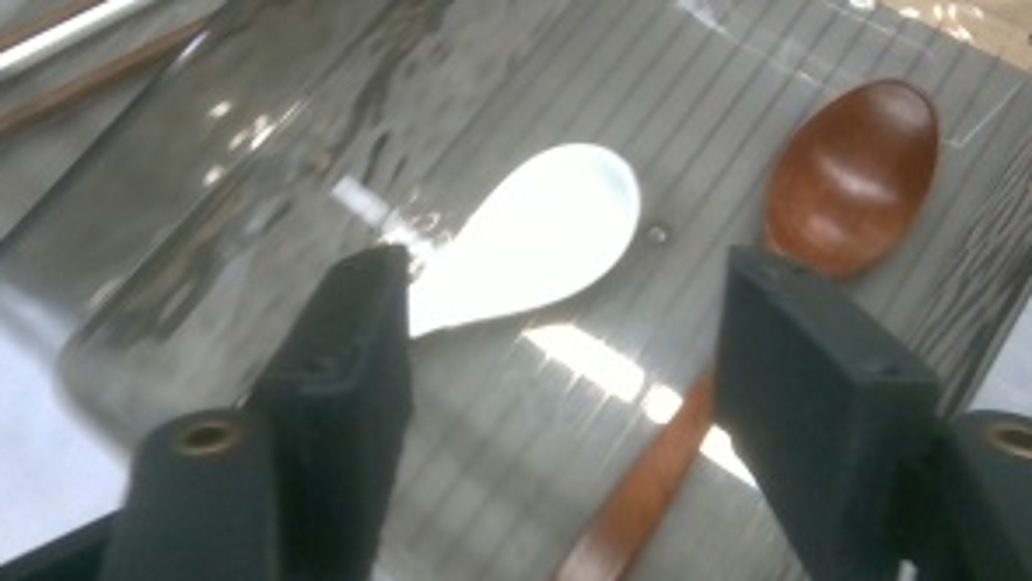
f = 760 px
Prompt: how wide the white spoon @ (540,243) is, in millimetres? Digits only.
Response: 38

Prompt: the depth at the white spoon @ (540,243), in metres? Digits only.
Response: 0.220

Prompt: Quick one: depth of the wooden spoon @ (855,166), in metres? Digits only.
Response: 0.212

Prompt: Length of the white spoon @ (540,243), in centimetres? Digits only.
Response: 6.8

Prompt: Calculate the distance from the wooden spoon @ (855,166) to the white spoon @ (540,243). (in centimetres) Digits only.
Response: 9.1

